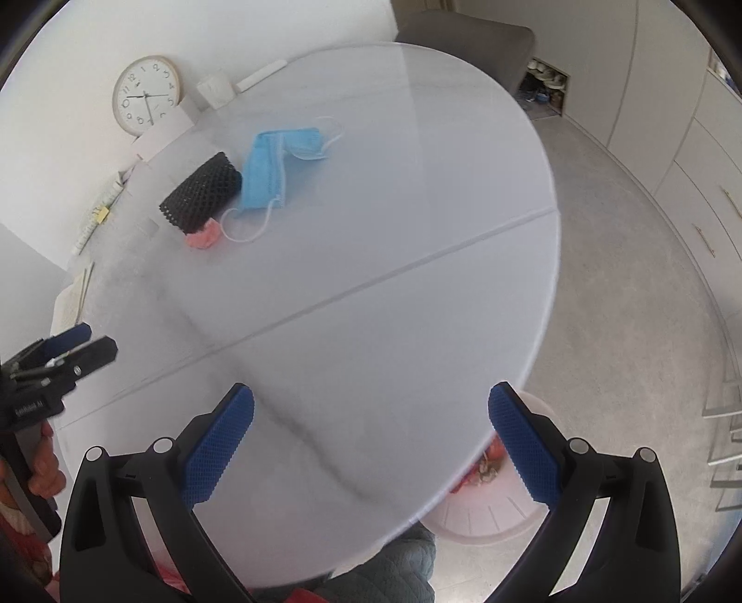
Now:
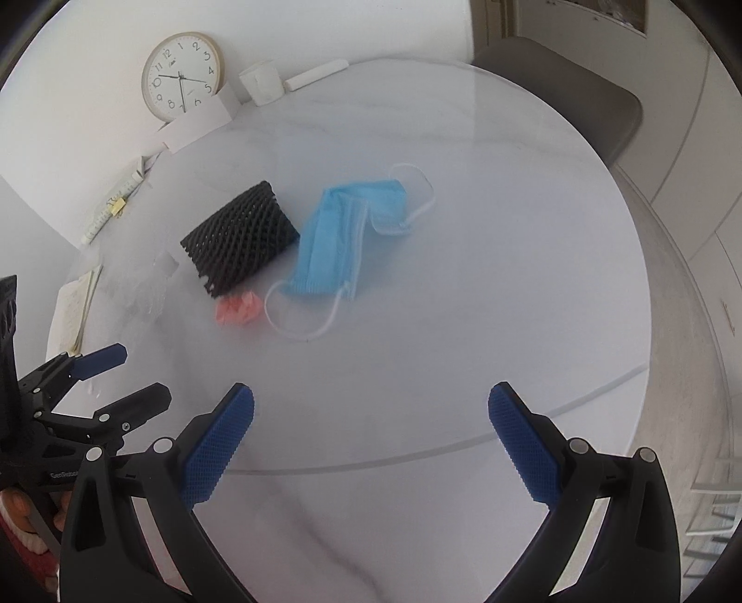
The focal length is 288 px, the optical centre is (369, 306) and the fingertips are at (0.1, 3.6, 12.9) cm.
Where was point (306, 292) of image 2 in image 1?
[249, 208]
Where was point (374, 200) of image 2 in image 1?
[294, 139]
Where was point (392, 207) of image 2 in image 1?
[309, 143]
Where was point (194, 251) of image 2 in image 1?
[169, 208]
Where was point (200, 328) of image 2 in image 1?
[176, 265]
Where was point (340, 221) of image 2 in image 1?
[268, 153]
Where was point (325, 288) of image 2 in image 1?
[263, 203]
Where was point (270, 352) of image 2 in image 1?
[225, 257]
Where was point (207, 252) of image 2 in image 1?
[178, 206]
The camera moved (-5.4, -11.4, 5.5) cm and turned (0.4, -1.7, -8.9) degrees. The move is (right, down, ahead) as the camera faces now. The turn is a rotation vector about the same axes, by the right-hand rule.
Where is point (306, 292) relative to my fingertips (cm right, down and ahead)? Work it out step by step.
Same point in image 1: (249, 208)
Lens distortion: too large to triangulate
Depth ~ 23.9 cm
Right of the camera = (x - centre x) * depth / focal length = (306 - 369) * 23.9 / 288 = -5.2 cm
Down from the camera = (y - centre y) * depth / focal length = (292 - 306) * 23.9 / 288 = -1.2 cm
Offset = (right, down, depth) - fingertips = (-5.2, -1.2, 23.9) - (0.1, 3.6, 12.9) = (-5.3, -4.8, 11.0) cm
Between the fingers? no
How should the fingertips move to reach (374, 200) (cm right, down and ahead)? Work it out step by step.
Same point in image 1: (294, 139)
Lens distortion: too large to triangulate
Depth ~ 23.5 cm
Right of the camera ~ 0.4 cm
Down from the camera ~ -9.1 cm
Offset = (right, down, depth) - fingertips = (0.4, -9.1, 23.5) - (0.1, 3.6, 12.9) = (0.3, -12.7, 10.6) cm
Between the fingers? no
